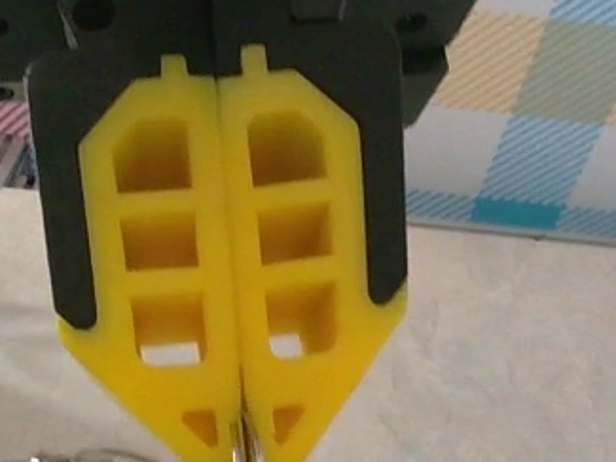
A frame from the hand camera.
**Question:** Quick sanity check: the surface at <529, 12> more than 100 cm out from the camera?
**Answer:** No.

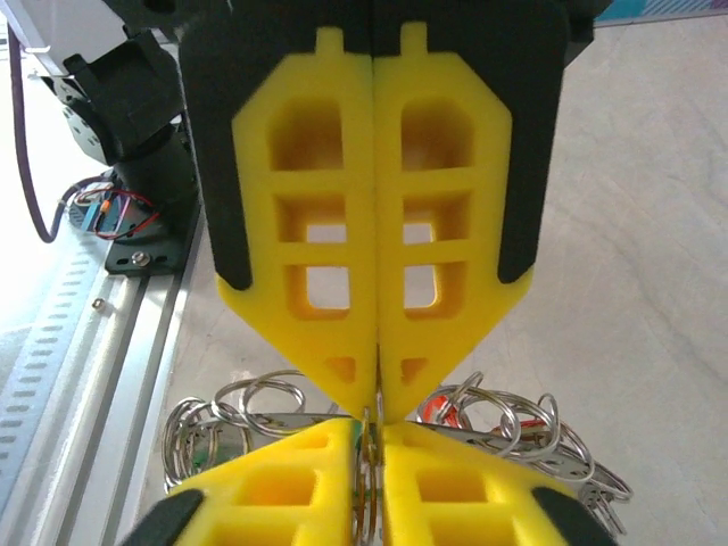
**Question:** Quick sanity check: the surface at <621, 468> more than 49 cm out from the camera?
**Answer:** No.

